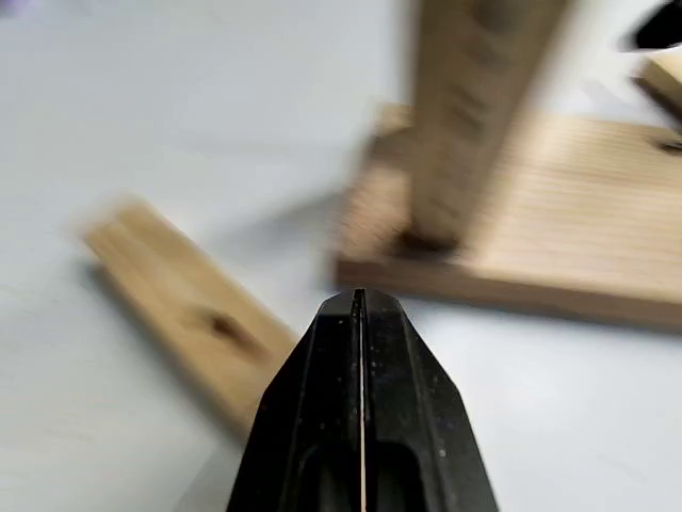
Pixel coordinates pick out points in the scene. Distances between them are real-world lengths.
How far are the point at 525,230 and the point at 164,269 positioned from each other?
15.9 centimetres

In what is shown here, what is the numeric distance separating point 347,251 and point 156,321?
0.081 meters

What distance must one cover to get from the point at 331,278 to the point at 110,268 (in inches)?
3.77

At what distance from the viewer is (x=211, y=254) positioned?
0.164m

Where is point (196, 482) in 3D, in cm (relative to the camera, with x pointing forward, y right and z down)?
(10.8, -5.2, 6.9)

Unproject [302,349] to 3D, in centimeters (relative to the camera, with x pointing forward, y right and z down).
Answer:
(7.0, -1.1, 1.6)

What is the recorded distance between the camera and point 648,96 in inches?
9.63

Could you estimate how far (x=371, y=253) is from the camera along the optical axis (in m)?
0.138

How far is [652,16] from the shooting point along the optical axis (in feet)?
0.636

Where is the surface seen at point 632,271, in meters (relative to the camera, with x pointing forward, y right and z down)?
(0.131, 0.114, -0.002)

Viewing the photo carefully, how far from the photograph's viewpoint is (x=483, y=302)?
0.465 feet

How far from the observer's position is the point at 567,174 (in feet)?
0.545

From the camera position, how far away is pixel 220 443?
0.378 feet

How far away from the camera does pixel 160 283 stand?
13.6 centimetres

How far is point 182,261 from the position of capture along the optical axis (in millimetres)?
142

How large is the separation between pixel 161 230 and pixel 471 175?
13.7cm
